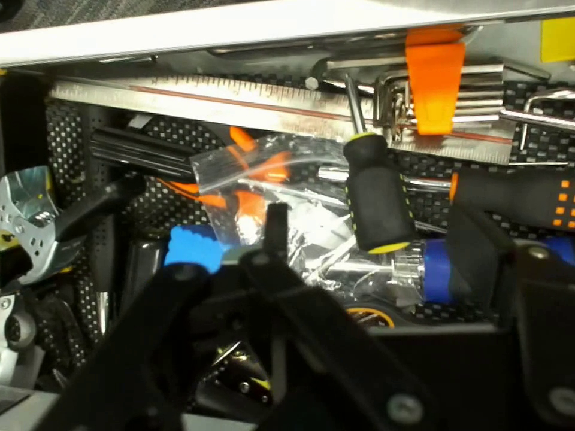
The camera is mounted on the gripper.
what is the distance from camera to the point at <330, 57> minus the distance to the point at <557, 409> The depth of the point at <330, 57> exceeds that of the point at <557, 409> by 0.21 m.
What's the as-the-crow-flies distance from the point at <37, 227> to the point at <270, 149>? A string stretched from the point at <37, 227> to the point at <270, 149> would measure 0.18 m.
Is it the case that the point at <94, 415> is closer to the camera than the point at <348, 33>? yes
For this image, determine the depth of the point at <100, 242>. The distance between the lens and the point at <100, 242> is 0.33 m.
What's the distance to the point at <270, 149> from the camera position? Looking through the camera, the point at <270, 149> is about 0.30 m away.
